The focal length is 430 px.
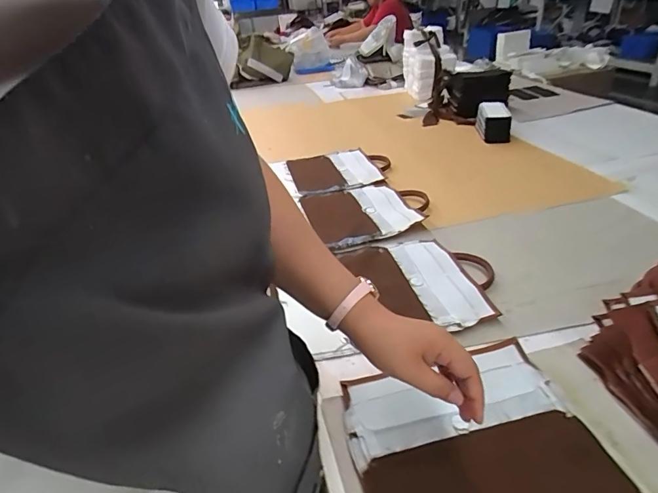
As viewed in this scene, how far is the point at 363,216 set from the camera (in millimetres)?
923

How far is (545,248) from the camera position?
117.0cm

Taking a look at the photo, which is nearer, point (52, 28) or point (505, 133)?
point (52, 28)

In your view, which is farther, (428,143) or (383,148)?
(383,148)

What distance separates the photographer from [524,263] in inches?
48.71

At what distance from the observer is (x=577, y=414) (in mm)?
475

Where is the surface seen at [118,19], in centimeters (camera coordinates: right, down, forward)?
(-7.0, -7.5, 14.2)

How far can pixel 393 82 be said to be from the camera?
1.941m

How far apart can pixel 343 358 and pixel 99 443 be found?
454 mm

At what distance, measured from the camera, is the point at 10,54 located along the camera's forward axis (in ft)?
0.466

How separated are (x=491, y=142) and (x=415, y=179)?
412 millimetres

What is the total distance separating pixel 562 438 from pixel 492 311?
19.8 cm

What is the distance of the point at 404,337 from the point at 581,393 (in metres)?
0.277

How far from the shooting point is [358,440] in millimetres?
452

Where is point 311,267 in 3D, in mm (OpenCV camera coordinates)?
(-18, 22, 432)

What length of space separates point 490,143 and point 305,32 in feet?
5.542

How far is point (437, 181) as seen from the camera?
156.2 centimetres

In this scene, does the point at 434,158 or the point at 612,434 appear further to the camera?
the point at 434,158

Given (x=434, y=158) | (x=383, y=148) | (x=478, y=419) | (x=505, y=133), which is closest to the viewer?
(x=478, y=419)

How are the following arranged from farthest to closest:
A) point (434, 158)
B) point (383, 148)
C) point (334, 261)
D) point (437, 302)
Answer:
point (383, 148) → point (434, 158) → point (437, 302) → point (334, 261)

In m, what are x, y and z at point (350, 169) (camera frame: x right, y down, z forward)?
(0.058, -0.202, 1.121)

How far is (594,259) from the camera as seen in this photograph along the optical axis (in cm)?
102.7

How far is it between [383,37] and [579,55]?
1143 millimetres
